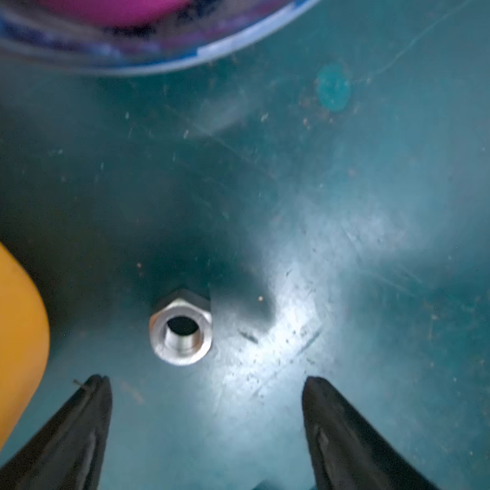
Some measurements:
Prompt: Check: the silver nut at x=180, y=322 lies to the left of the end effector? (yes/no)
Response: yes

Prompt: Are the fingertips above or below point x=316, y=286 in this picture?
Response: below

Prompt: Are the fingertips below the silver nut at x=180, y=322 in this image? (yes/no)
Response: yes

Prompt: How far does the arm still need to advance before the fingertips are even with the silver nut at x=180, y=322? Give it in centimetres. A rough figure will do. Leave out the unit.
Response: 2

